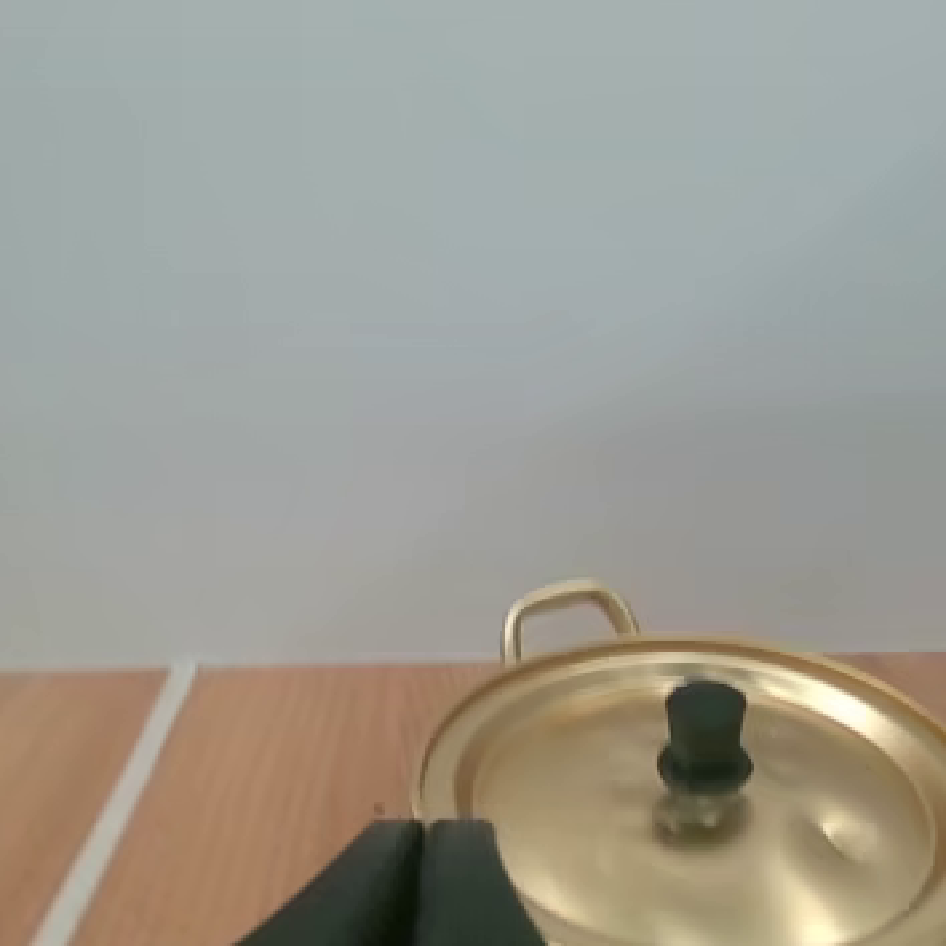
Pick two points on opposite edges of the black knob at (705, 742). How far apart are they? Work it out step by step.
True size ≈ 3.1 cm
Opposite edges: (705, 682), (705, 792)
Size in pixels = 792 − 682 = 110 px
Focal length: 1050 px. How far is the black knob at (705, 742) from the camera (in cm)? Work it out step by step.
Depth = focal length × true size ÷ size in pixels = 1050 × 3.1 ÷ 110 = 29.6 cm
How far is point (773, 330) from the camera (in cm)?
45.2
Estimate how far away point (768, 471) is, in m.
0.482
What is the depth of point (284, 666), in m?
0.516
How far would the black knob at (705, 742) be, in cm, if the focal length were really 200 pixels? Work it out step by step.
Depth = focal length × true size ÷ size in pixels = 200 × 3.1 ÷ 110 = 5.6 cm
